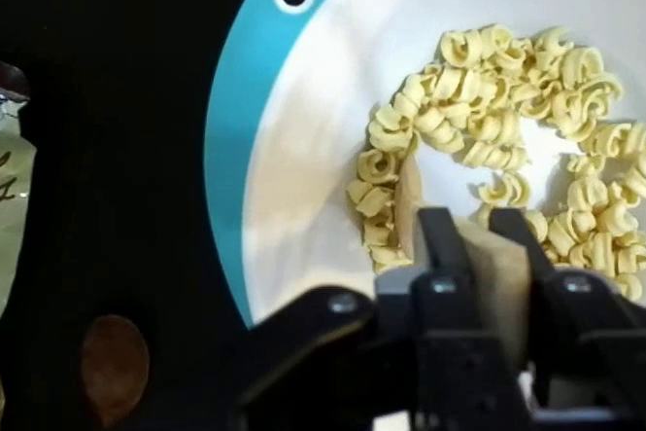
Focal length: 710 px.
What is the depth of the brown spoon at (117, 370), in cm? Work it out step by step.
True size ≈ 4.2 cm
Edges: (80, 370), (149, 370)
Size in the image = 149 - 80 = 69 px
Depth = focal length * true size / size in the image = 710 * 4.2 / 69 = 43.2 cm
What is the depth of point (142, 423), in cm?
9.3
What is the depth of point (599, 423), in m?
0.095
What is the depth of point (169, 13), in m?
0.409
